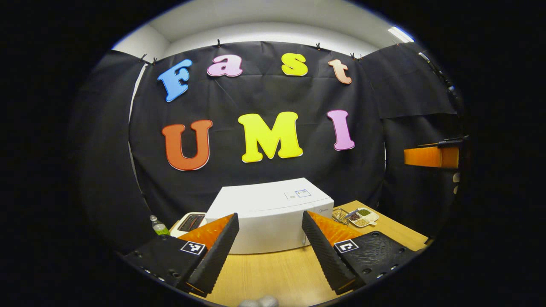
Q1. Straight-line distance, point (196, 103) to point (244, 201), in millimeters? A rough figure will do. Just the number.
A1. 622

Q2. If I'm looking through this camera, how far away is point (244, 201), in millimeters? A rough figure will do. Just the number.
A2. 420

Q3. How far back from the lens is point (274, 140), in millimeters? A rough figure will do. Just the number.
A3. 729

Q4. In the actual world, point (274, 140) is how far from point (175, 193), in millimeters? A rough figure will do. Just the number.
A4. 659

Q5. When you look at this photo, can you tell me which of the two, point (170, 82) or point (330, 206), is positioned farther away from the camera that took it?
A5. point (170, 82)

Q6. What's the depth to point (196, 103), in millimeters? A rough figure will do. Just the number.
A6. 616

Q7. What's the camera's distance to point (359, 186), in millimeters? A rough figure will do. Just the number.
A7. 785

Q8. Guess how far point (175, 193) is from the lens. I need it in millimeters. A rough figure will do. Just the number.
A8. 599

